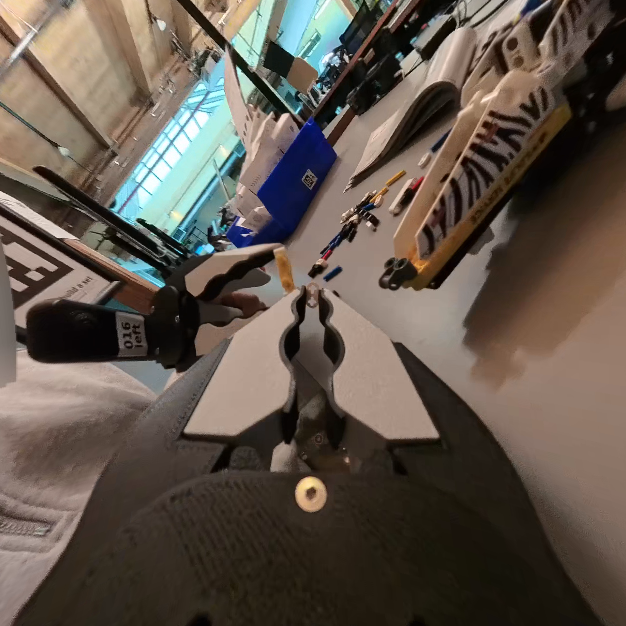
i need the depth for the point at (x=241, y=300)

Estimated at 0.268m.

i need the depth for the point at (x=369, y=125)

Estimated at 0.559m.

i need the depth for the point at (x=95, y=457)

Estimated at 0.197m.

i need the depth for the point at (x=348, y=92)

Estimated at 2.191m.

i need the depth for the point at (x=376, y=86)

Estimated at 0.635m.

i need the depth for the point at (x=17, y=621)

Estimated at 0.040m.

